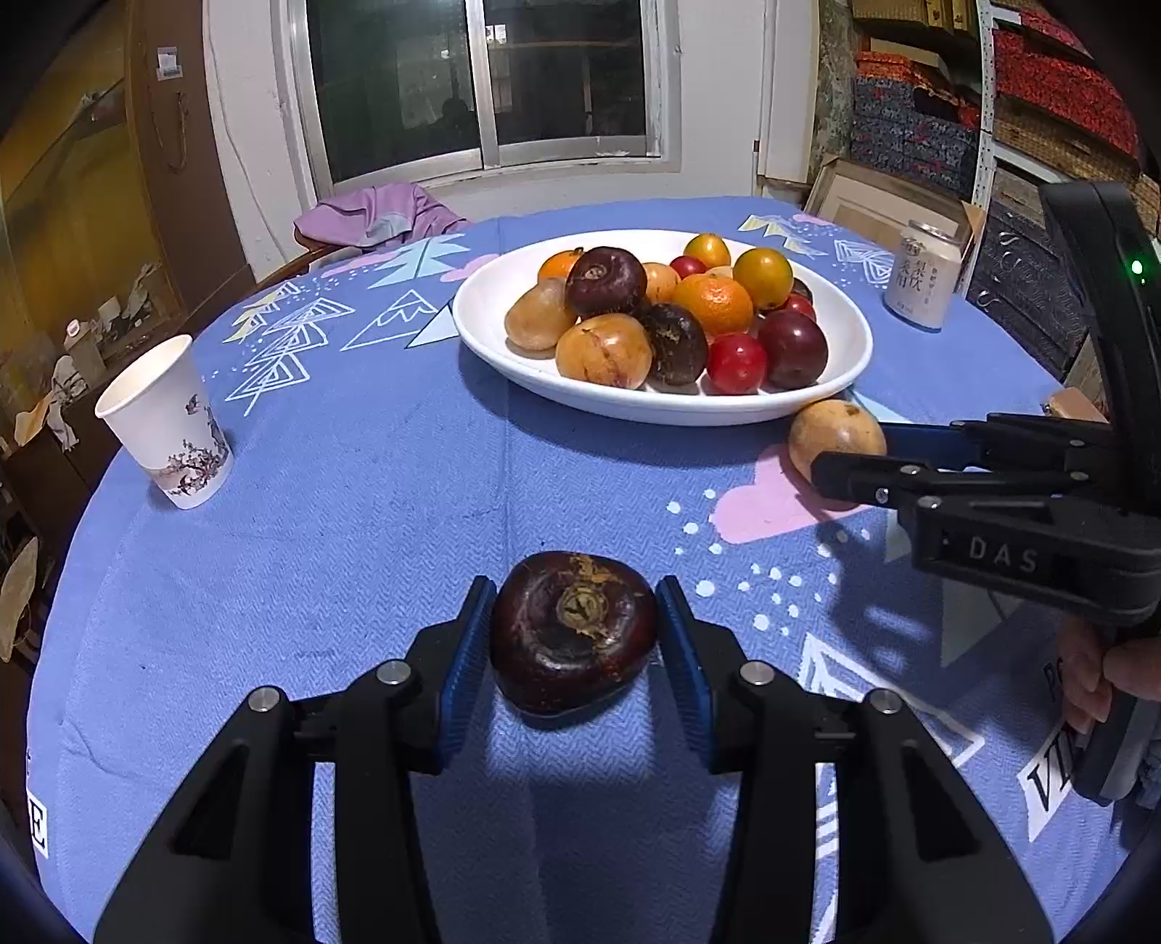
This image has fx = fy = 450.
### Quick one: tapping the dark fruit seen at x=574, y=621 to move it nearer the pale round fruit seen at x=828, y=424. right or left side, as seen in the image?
Left

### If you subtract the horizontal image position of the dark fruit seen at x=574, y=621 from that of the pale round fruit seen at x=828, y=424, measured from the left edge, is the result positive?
Yes

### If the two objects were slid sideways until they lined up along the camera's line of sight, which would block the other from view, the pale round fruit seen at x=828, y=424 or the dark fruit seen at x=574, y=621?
The dark fruit

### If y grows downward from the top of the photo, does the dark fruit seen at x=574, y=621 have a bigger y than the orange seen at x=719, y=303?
Yes

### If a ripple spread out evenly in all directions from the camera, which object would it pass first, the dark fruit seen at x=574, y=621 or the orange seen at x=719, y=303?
The dark fruit

